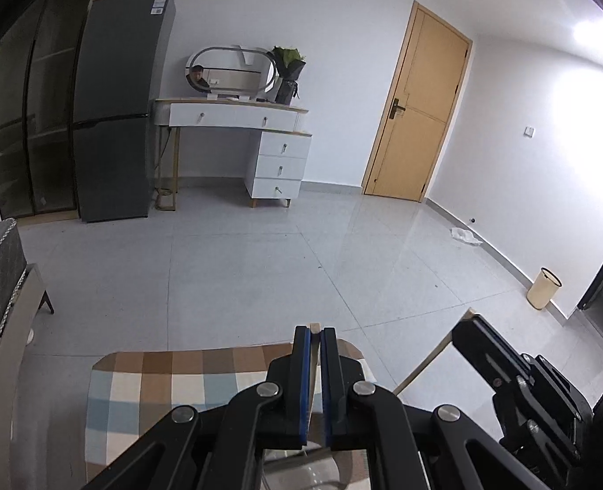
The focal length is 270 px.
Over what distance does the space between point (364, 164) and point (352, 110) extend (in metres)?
0.560

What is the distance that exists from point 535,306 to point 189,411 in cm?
246.3

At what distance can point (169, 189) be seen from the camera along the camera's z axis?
1.816 metres

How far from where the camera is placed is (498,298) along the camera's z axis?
5.061ft

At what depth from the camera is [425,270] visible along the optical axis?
1637 mm

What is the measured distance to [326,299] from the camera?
1221mm

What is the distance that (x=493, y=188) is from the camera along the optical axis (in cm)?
214.6

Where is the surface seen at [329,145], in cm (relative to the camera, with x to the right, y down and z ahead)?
(23.8, -86.4, 224.5)

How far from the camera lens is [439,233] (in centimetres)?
229.1

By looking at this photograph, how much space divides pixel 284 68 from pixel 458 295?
1899 mm

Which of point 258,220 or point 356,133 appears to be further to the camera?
point 356,133

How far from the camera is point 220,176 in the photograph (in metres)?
2.071

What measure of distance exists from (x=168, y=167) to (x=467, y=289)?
2.283 m

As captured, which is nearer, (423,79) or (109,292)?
(109,292)

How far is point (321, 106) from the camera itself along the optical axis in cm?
200.7

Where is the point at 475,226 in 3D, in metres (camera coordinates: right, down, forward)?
(1.774, -0.228, 2.379)

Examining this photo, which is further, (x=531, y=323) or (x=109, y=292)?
(x=531, y=323)

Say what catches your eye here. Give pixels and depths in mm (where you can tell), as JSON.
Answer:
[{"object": "wooden door", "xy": [415, 115], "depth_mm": 2310}, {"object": "beige bin", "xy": [544, 288], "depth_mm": 1456}, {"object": "checked tablecloth", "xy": [160, 393], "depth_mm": 380}, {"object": "white dresser", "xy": [270, 146], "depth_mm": 1611}, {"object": "clear glass container", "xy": [303, 485]}, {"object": "dark fridge", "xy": [116, 115], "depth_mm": 1079}]
